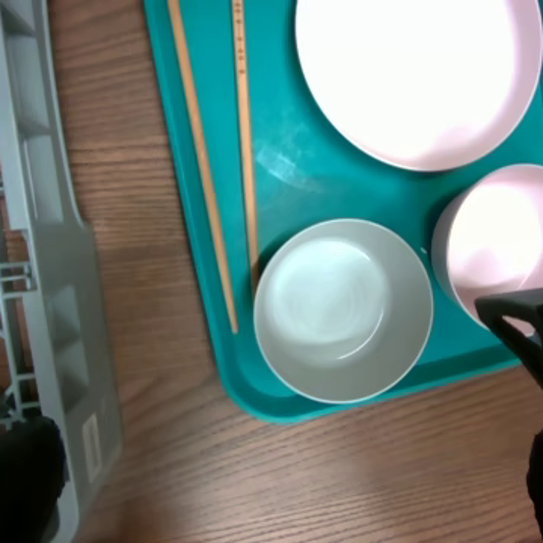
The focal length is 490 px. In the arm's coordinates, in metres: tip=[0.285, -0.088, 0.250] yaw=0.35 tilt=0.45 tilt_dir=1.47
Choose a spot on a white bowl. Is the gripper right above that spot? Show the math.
White bowl: pixel (343, 306)
Spot straight below the gripper: (221, 301)
Gap right in the image ≈ 0.089 m
Gap up in the image ≈ -0.005 m
Image right, in the arm's axes = (cos(yaw), sin(yaw)) = (cos(0.35), sin(0.35)) = (0.939, 0.343)
Image up, in the arm's axes = (-sin(yaw), cos(yaw)) = (-0.343, 0.939)
Move = gap right × image right + gap up × image up = 0.089 × (0.939, 0.343) + (-0.005) × (-0.343, 0.939) = (0.085, 0.026) m
Target = tip + move = (0.285, -0.088) + (0.085, 0.026) = (0.370, -0.062) m
Distance to move = √(0.085² + 0.026²) = 0.089 m
Lined up (within 0.02 m)? 0.089 ≥ 0.02, so no
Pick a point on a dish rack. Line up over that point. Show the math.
Dish rack: pixel (0, 148)
Spot straight below the gripper: (221, 301)
Gap right in the image ≈ -0.105 m
Gap up in the image ≈ 0.082 m
Image right, in the arm's axes = (cos(yaw), sin(yaw)) = (cos(0.35), sin(0.35)) = (0.939, 0.343)
Image up, in the arm's axes = (-sin(yaw), cos(yaw)) = (-0.343, 0.939)
Move = gap right × image right + gap up × image up = -0.105 × (0.939, 0.343) + 0.082 × (-0.343, 0.939) = (-0.127, 0.041) m
Target = tip + move = (0.285, -0.088) + (-0.127, 0.041) = (0.158, -0.047) m
Distance to move = √((-0.127)² + 0.041²) = 0.133 m
Lined up before moving (within 0.02 m)? 0.133 ≥ 0.02, so no
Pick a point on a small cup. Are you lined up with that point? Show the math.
Small cup: pixel (519, 213)
Spot straight below the gripper: (221, 301)
Gap right in the image ≈ 0.229 m
Gap up in the image ≈ 0.067 m
Image right, in the arm's axes = (cos(yaw), sin(yaw)) = (cos(0.35), sin(0.35)) = (0.939, 0.343)
Image up, in the arm's axes = (-sin(yaw), cos(yaw)) = (-0.343, 0.939)
Move = gap right × image right + gap up × image up = 0.229 × (0.939, 0.343) + 0.067 × (-0.343, 0.939) = (0.192, 0.141) m
Target = tip + move = (0.285, -0.088) + (0.192, 0.141) = (0.477, 0.053) m
Distance to move = √(0.192² + 0.141²) = 0.238 m
Lined up (within 0.02 m)? 0.238 ≥ 0.02, so no
